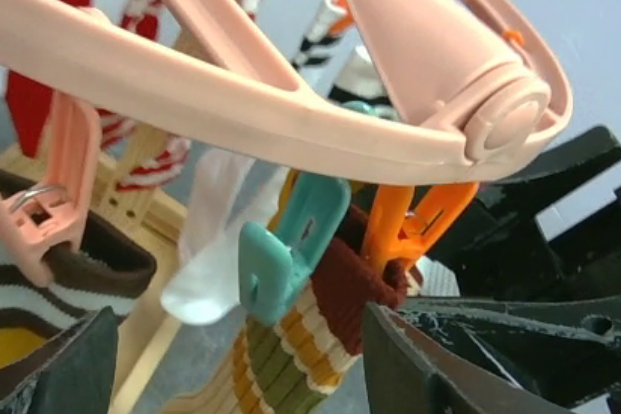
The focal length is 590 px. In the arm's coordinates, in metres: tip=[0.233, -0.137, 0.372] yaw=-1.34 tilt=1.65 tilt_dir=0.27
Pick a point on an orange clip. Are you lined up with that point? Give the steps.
Orange clip: at (403, 234)
Going straight down, the gripper lands: below the picture
Gap right in the picture ≈ 0.063 m
Gap up in the picture ≈ 0.060 m
Picture right, in the arm's axes = (cos(yaw), sin(yaw)) = (cos(-1.34), sin(-1.34)) = (0.229, -0.973)
Picture up, in the arm's axes = (-sin(yaw), cos(yaw)) = (0.973, 0.229)
Move = gap right * picture right + gap up * picture up = 0.063 * (0.229, -0.973) + 0.060 * (0.973, 0.229) = (0.073, -0.048) m
Goal = tip + move = (0.233, -0.137) + (0.073, -0.048) = (0.306, -0.185) m
Length of the move = sqrt(0.073^2 + (-0.048)^2) = 0.087 m
Lined up (within 0.02 m)? 0.087 >= 0.02, so no
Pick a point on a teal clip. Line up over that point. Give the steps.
Teal clip: at (302, 244)
Going straight down, the gripper lands: below the picture
Gap right in the picture ≈ 0.021 m
Gap up in the picture ≈ 0.037 m
Picture right, in the arm's axes = (cos(yaw), sin(yaw)) = (cos(-1.34), sin(-1.34)) = (0.229, -0.973)
Picture up, in the arm's axes = (-sin(yaw), cos(yaw)) = (0.973, 0.229)
Move = gap right * picture right + gap up * picture up = 0.021 * (0.229, -0.973) + 0.037 * (0.973, 0.229) = (0.041, -0.012) m
Goal = tip + move = (0.233, -0.137) + (0.041, -0.012) = (0.274, -0.149) m
Length of the move = sqrt(0.041^2 + (-0.012)^2) = 0.043 m
Lined up before the move (within 0.02 m)? 0.043 >= 0.02, so no
